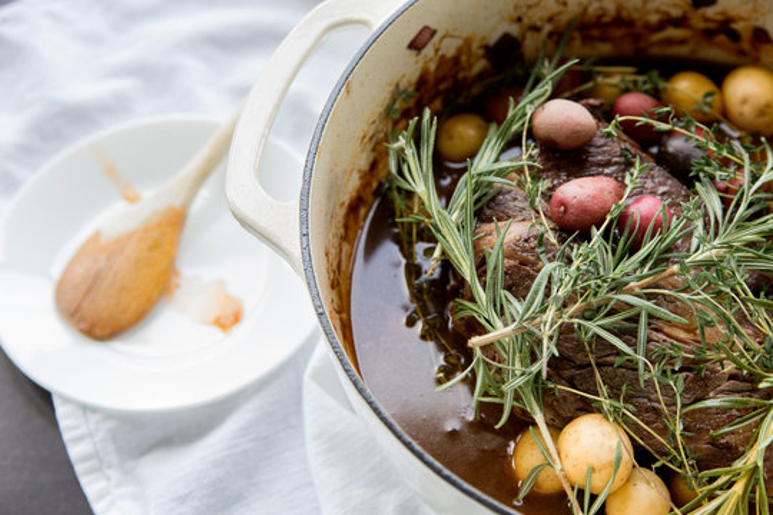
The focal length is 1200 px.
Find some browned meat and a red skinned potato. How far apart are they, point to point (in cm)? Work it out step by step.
Browned meat: pixel (607, 354), depth ≈ 54.9 cm
Red skinned potato: pixel (584, 202), depth ≈ 55.7 cm
Offset in the image plane ≈ 7.0 cm
Depth offset = 55.7 − 54.9 = 0.8 cm
Distance = √(offset in the image plane² + depth offset²) = √(7.0² + 0.8²) = 7.0 cm
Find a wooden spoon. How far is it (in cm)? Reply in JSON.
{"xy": [133, 252], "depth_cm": 70.3}
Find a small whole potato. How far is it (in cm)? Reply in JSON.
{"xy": [594, 452], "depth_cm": 52.4}
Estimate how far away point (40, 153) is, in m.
0.762
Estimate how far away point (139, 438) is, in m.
0.662
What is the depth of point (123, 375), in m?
0.668
